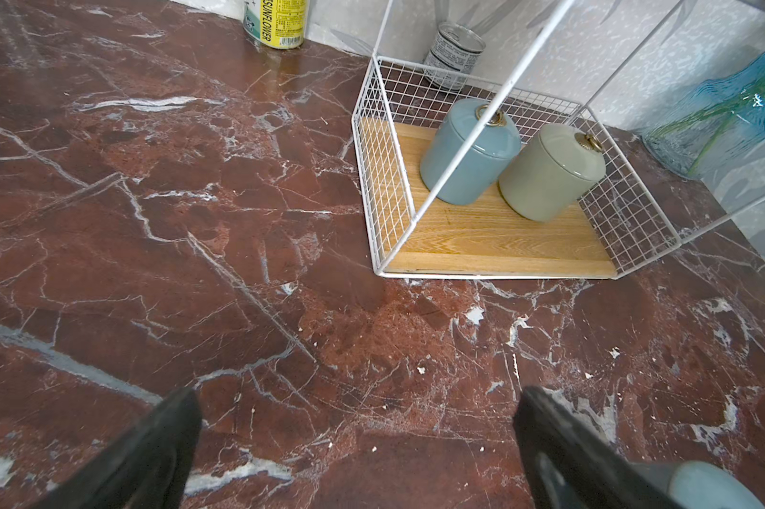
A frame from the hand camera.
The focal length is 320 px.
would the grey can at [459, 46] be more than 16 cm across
No
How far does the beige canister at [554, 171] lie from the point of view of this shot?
31.3 cm
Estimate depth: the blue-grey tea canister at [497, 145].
28.3 cm
